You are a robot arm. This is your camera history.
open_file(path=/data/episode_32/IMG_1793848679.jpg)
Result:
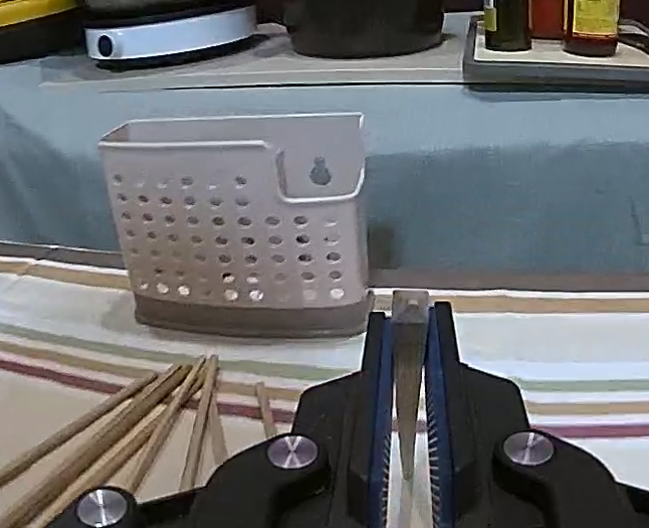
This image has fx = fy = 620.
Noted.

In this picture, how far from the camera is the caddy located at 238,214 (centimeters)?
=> 40.8
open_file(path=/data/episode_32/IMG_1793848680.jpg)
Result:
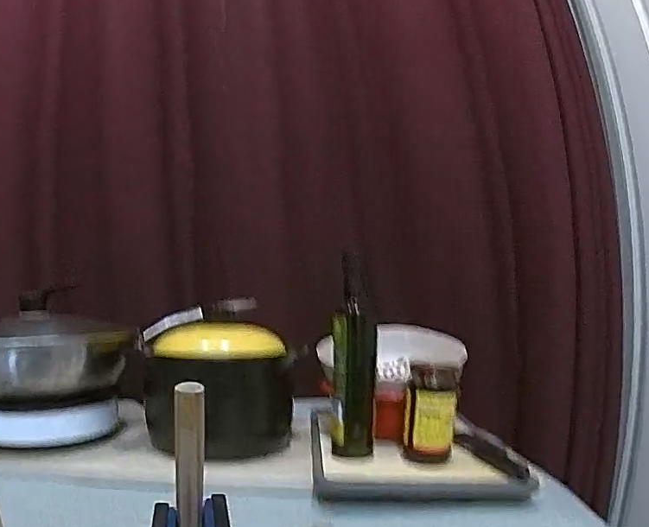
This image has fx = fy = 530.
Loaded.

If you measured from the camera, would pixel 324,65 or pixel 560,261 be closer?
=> pixel 560,261
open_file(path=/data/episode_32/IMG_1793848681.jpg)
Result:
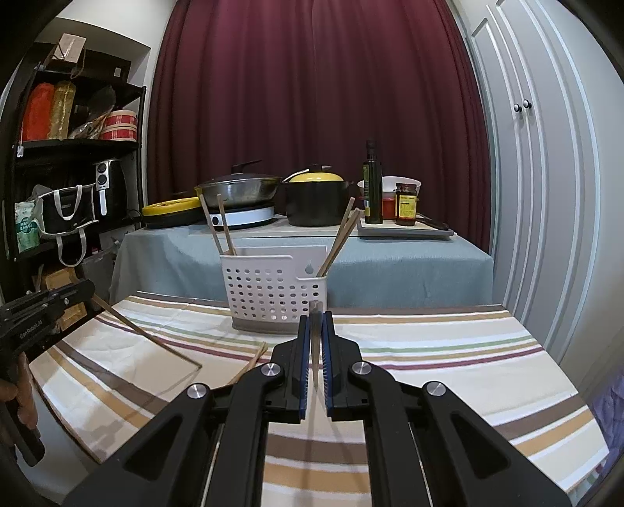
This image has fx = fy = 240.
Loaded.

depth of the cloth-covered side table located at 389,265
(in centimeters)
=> 57.2
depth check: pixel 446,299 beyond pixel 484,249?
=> nope
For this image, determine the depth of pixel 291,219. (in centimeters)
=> 79.2
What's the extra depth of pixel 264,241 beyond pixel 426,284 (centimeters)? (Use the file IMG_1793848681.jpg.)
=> 12.8
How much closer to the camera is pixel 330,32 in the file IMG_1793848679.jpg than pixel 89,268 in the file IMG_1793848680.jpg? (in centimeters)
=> 33.2
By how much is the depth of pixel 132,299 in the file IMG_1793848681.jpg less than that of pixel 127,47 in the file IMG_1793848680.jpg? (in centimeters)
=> 50.9
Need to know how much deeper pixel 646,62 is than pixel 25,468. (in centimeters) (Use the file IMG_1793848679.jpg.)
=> 25.7
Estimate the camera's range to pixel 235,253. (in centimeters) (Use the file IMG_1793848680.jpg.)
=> 103.5
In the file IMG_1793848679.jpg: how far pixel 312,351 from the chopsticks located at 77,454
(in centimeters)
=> 17.4
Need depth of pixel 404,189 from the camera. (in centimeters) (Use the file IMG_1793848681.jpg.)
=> 65.1
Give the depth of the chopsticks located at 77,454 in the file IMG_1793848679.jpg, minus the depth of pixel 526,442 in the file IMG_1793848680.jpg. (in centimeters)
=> -60.2
